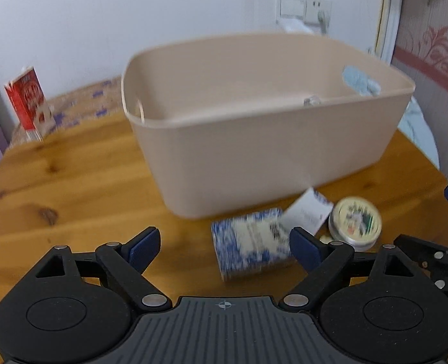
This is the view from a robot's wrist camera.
[request] Give the depth of the blue-and-white patterned box at (248, 245) relative to the camera. (in inches) Number only.
[reply] 7.3
[request] distance camera the round wooden table at (64, 187)
(in inches) Number only.
[reply] 10.5
[request] Need depth of the round tin at (355, 223) from the camera. (in inches) Number only.
[reply] 7.6
[request] From this vantage point, how far off is the red carton at (26, 104) (inches)? Number only.
[reply] 11.4
[request] Which is more close to camera, the surface at (383, 177) or the surface at (136, 137)?
[reply] surface at (136, 137)
[request] Quick one: depth of the surface at (137, 252) (inches)? Number only.
[reply] 4.4
[request] Which object lies further away from the lens, the beige bin at (267, 142) or the white box at (307, 211)?
[reply] white box
[request] From the camera's point of view, which is nearer: the surface at (202, 194) or the surface at (370, 175)?
[reply] surface at (202, 194)
